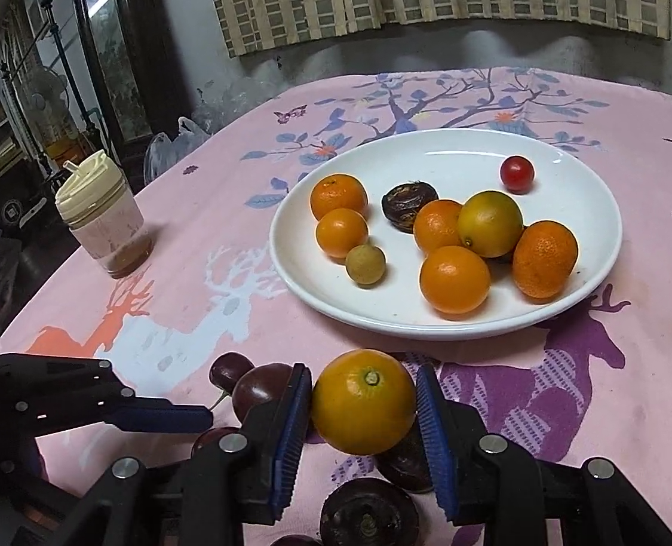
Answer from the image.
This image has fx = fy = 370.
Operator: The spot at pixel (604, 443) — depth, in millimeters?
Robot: Approximately 125 mm.
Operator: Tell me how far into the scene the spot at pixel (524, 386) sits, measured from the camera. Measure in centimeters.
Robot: Approximately 16.4 cm.
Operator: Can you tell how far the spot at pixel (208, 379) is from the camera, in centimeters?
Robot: 22.4 cm from the camera.
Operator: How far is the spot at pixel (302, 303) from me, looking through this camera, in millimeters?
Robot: Depth: 252 mm.
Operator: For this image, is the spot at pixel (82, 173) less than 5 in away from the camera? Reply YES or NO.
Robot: NO
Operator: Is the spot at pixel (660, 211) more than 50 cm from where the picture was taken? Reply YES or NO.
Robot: NO
